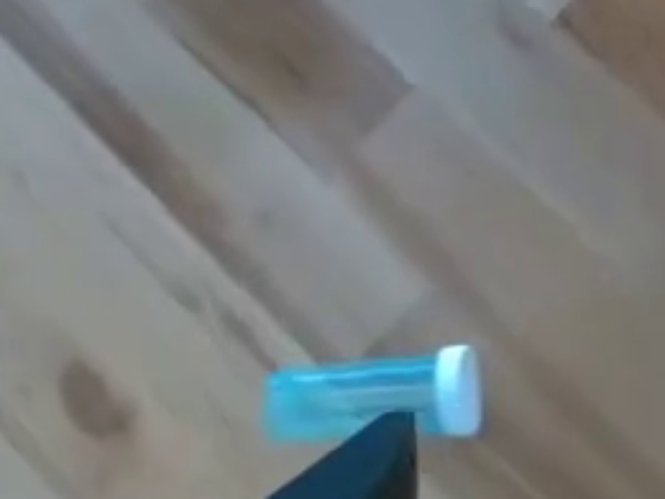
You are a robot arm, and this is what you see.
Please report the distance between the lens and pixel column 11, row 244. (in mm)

318

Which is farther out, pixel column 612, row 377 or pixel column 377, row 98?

pixel column 377, row 98

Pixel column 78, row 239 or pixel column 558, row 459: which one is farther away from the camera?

pixel column 78, row 239

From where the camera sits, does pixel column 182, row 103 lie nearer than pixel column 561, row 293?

Nope

